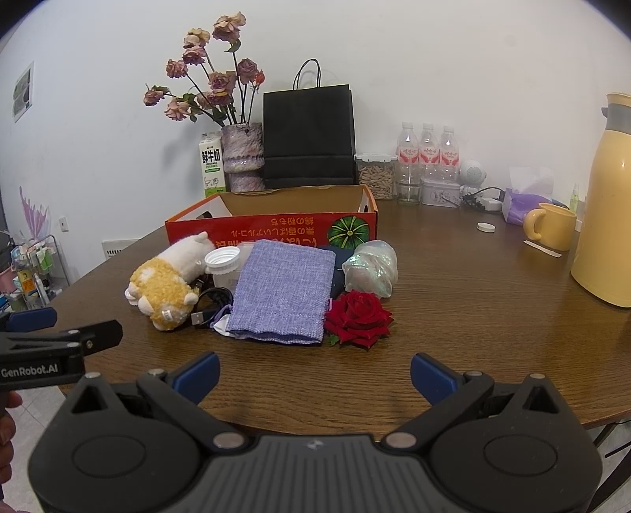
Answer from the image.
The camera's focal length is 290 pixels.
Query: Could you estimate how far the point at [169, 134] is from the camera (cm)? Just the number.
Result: 89.4
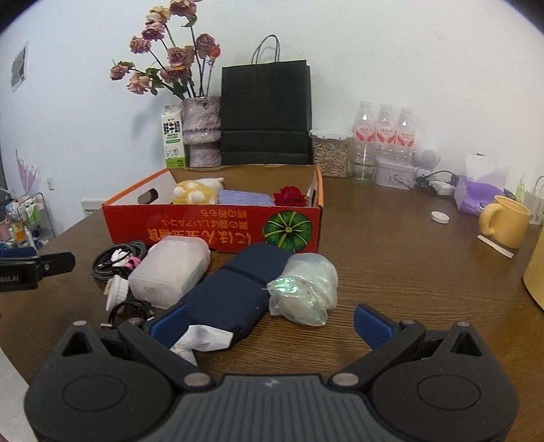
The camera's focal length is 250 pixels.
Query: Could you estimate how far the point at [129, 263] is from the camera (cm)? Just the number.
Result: 27.9
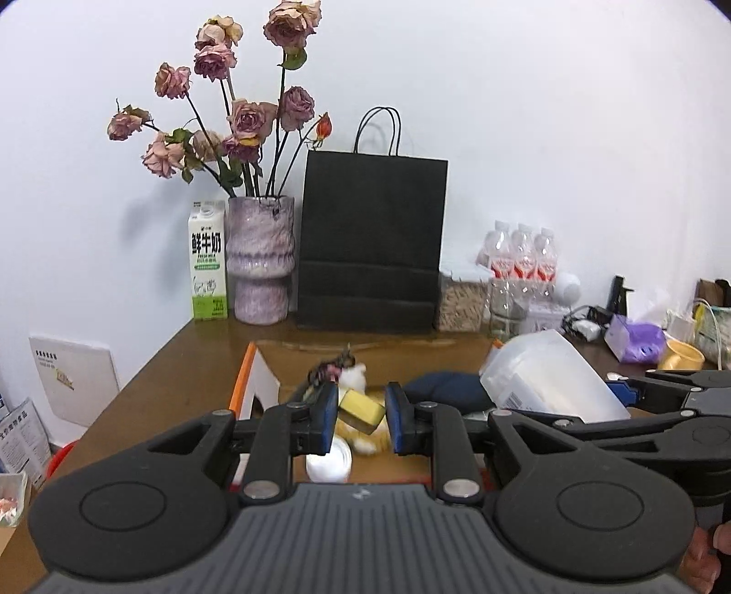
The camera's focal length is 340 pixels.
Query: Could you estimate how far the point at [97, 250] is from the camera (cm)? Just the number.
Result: 67.7
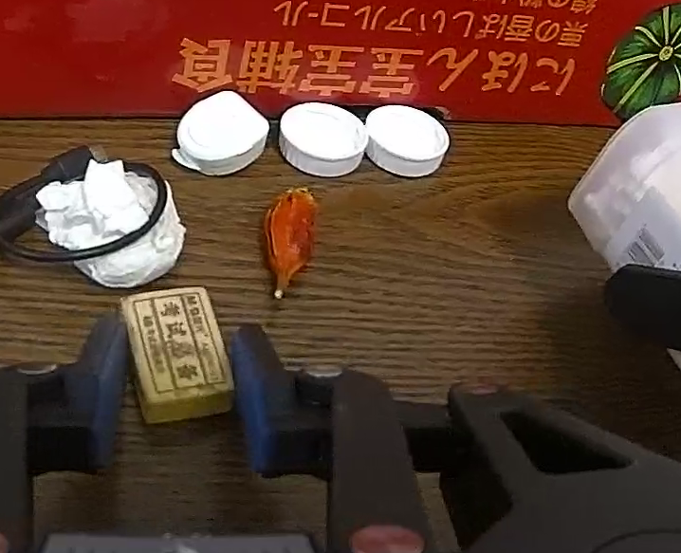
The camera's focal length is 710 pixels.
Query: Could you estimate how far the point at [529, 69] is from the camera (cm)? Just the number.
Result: 25.7
